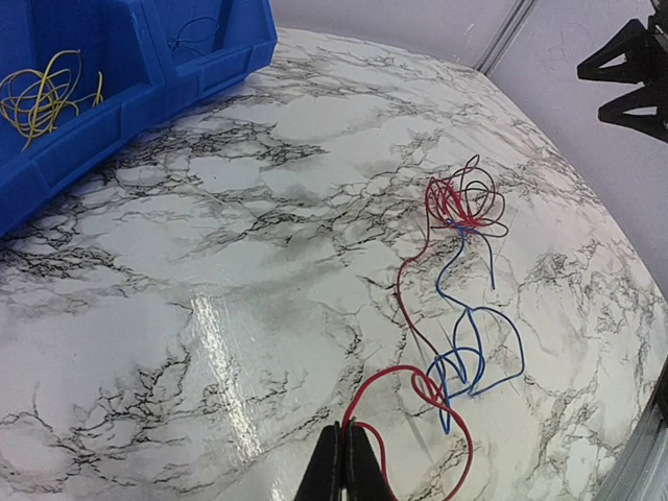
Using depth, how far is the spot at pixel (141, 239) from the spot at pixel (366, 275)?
Approximately 15.5 centimetres.
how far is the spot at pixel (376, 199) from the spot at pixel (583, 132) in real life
Approximately 60.4 centimetres.
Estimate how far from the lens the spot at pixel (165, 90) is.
Approximately 21.7 centimetres.
